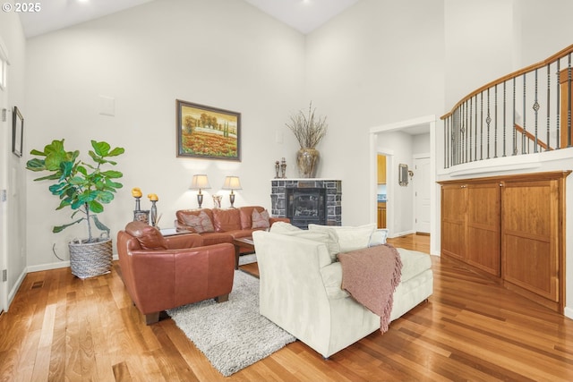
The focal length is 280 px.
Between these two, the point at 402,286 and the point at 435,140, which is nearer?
the point at 402,286

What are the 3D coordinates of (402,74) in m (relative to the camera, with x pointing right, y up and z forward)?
(2.14, 2.15, 5.14)

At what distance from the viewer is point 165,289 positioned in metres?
2.29

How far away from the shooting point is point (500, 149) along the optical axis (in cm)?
461

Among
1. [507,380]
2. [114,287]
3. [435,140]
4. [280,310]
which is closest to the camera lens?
[507,380]

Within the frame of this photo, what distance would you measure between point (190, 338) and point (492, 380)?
6.35 feet

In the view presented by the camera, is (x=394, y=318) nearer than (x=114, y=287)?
Yes

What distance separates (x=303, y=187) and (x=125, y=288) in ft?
12.7

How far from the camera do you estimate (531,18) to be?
4816mm

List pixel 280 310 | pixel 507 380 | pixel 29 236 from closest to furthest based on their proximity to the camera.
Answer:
1. pixel 507 380
2. pixel 280 310
3. pixel 29 236

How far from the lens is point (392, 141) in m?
6.71

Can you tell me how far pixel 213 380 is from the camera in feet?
5.24

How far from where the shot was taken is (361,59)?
584cm

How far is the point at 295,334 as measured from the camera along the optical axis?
2006 mm

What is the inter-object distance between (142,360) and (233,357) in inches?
22.9

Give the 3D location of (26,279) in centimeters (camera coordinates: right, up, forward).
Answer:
(-322, -110, 345)

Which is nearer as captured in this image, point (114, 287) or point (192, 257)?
point (192, 257)

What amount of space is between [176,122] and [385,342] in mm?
4568

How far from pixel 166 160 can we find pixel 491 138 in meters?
5.58

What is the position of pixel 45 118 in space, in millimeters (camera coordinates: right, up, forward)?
(-3343, 1005, 3861)

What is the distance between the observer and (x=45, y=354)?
6.12 feet

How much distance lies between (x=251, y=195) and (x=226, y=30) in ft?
11.0

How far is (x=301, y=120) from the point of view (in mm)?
6793
